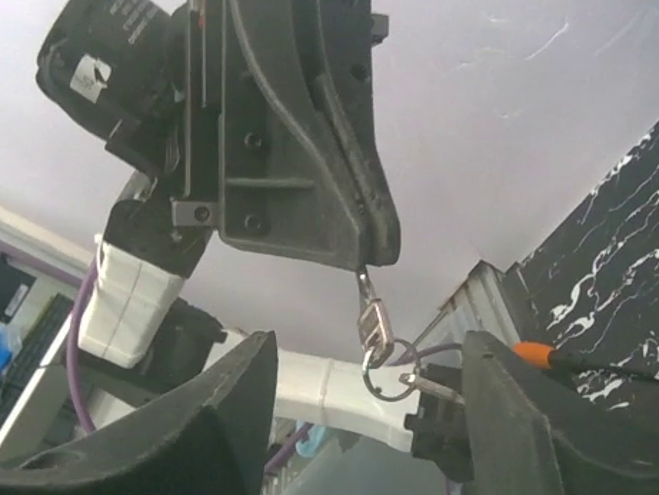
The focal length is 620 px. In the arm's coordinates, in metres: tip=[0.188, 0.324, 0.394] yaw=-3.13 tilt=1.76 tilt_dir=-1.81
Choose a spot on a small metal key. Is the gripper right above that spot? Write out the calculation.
Small metal key: at (375, 329)
Spot straight below the gripper: right of the image
Offset right in the image ≈ -0.015 m
Offset up in the image ≈ 0.031 m
Image right, in the arm's axes = (cos(yaw), sin(yaw)) = (cos(-3.13), sin(-3.13)) = (-1.000, -0.012)
Image up, in the arm's axes = (-sin(yaw), cos(yaw)) = (0.012, -1.000)
Move = offset right · image right + offset up · image up = -0.015 · (-1.000, -0.012) + 0.031 · (0.012, -1.000) = (0.015, -0.031) m
Target = tip + move = (0.188, 0.324) + (0.015, -0.031) = (0.203, 0.293) m
Distance to move = √(0.015² + (-0.031)²) = 0.034 m
Lined up (within 0.02 m)? 0.034 ≥ 0.02, so no
